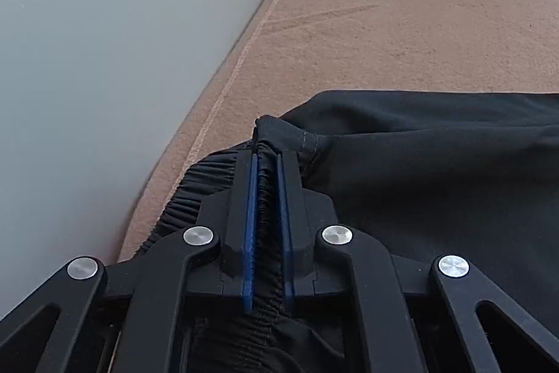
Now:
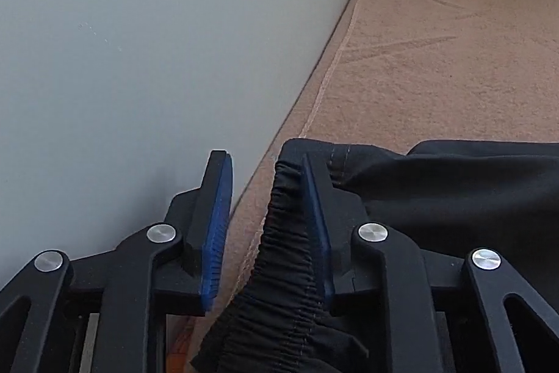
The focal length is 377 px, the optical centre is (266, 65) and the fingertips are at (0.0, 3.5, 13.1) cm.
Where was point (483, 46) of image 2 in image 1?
[406, 13]
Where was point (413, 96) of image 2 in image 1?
[329, 60]
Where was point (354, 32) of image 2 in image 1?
[276, 6]
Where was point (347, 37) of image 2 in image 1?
[269, 11]
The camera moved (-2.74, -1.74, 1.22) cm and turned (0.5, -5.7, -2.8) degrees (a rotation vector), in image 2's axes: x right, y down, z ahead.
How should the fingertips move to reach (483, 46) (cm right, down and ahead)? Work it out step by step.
Match in image 1: (406, 13)
Lens distortion: too large to triangulate
Depth by eye: about 24.6 cm
Right of the camera: about 16.2 cm
Down from the camera: about -1.4 cm
From the fingertips = (right, down, depth) - fingertips = (16.2, -1.4, 24.6) - (0.0, 3.5, 13.1) = (16.2, -4.9, 11.5) cm
Is that point where the fingertips would close? no
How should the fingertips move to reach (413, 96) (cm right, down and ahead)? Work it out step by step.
Match in image 1: (329, 60)
Lens distortion: too large to triangulate
Depth by eye: about 22.1 cm
Right of the camera: about 9.2 cm
Down from the camera: about 1.9 cm
From the fingertips = (right, down, depth) - fingertips = (9.2, 1.9, 22.1) - (0.0, 3.5, 13.1) = (9.2, -1.6, 9.0) cm
Is that point where the fingertips would close? no
